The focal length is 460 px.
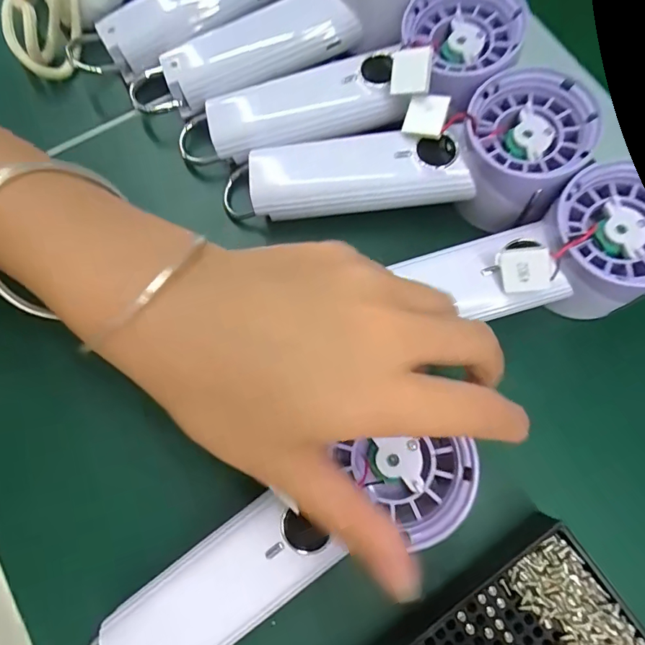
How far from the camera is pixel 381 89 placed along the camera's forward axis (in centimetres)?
24.3

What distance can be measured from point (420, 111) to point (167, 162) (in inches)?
6.16

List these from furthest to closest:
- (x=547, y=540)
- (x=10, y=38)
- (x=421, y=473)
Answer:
(x=10, y=38) → (x=547, y=540) → (x=421, y=473)

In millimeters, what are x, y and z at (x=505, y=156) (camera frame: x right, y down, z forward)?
(92, -83, 229)

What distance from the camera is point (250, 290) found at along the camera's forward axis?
0.512 ft

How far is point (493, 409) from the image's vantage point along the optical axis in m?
0.153

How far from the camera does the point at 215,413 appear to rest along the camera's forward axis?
5.83 inches

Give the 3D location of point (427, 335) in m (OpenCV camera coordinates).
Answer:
(0.037, 0.005, 0.159)

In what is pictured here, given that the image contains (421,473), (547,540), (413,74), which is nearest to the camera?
(421,473)

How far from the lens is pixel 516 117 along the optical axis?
23.3 cm

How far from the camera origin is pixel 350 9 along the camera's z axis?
9.84 inches

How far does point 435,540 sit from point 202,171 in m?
0.228

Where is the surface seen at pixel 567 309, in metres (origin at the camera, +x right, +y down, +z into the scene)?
(0.132, -0.007, 0.245)

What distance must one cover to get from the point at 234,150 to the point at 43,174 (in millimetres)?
106

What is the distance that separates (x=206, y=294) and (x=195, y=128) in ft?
0.532

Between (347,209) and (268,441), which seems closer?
(268,441)

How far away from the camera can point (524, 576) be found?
207 mm

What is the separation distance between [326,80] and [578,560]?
274mm

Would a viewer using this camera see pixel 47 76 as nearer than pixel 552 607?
No

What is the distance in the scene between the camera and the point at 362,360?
0.144 m

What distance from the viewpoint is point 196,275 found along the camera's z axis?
0.506 feet

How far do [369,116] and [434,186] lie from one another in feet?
0.177

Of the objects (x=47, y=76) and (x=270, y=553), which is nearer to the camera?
(x=270, y=553)
